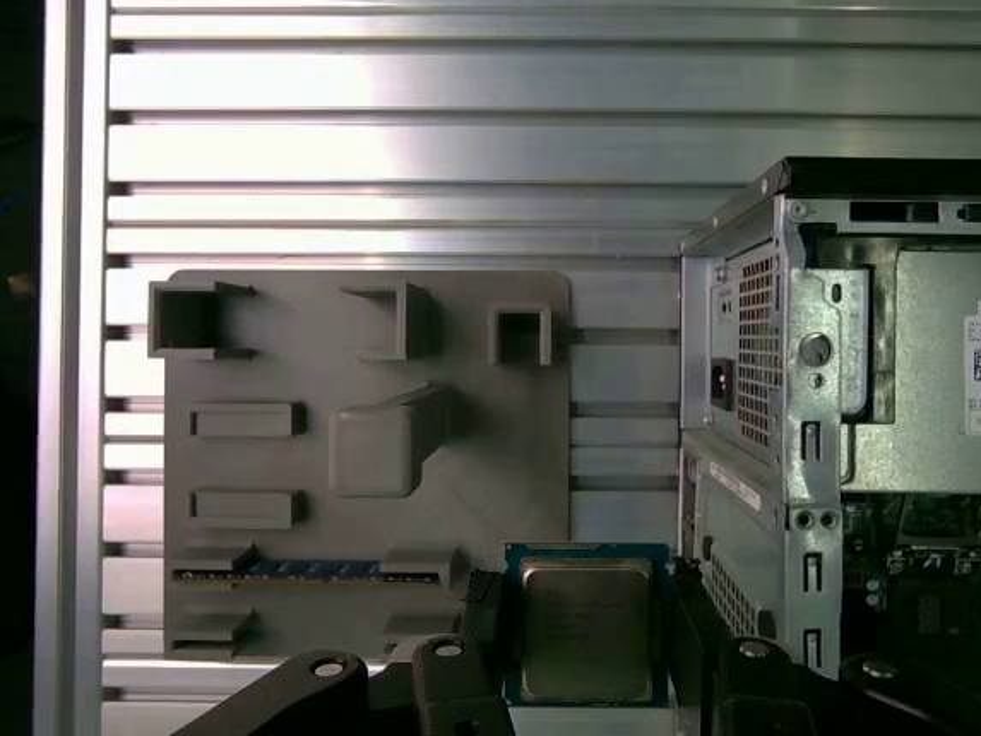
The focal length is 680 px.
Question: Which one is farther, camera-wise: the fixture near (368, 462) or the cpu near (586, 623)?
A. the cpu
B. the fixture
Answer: B

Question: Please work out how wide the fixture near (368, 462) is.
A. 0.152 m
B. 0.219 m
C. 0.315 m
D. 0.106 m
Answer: B

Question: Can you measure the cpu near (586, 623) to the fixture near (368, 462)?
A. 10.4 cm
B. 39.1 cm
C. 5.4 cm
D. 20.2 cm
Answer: A

